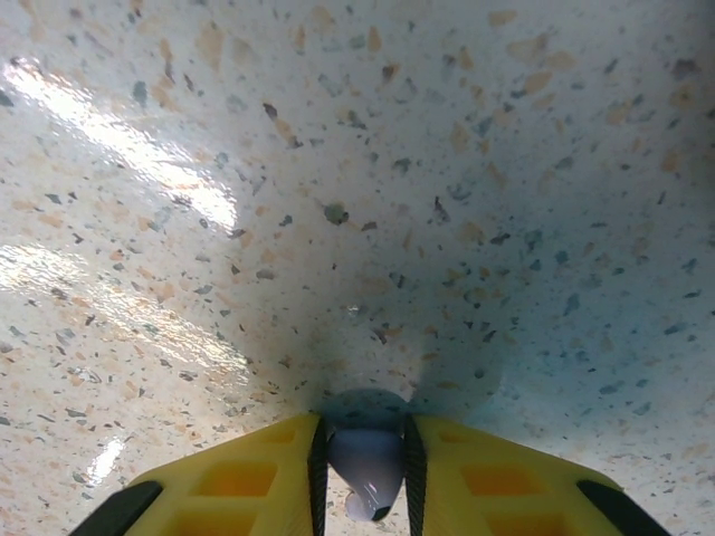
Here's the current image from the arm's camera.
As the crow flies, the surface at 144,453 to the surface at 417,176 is 0.09 m.
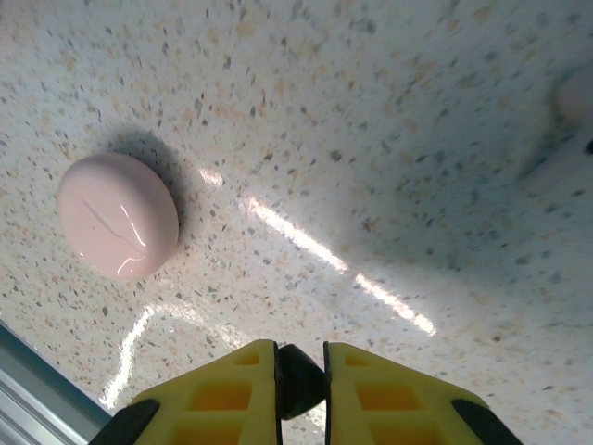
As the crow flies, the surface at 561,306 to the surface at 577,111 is 0.05 m.
